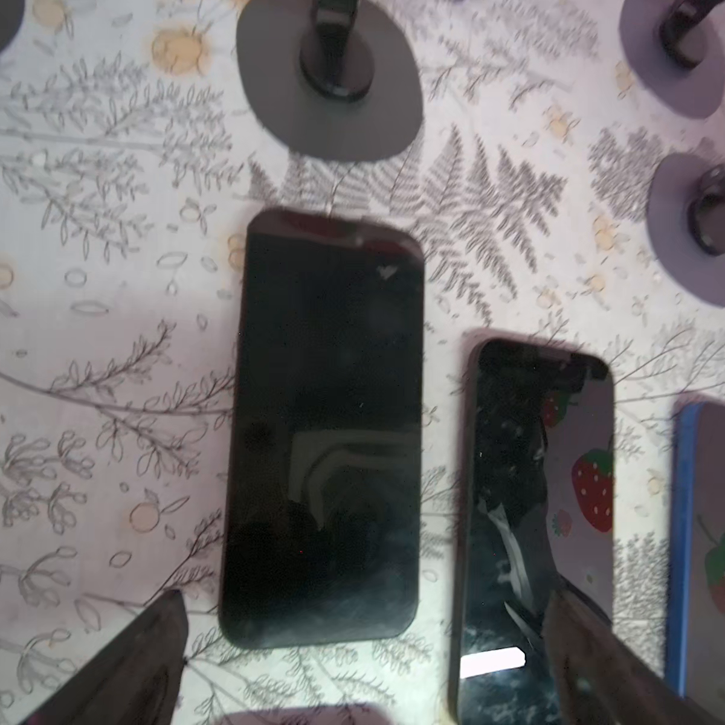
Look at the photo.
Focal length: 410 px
Which direction, left or right, aligns the end effector with the black phone near (539, 466)?
right

Determine the axial distance between the fingertips and the black phone near (539, 466). Report lengths in cm.
7.8 cm

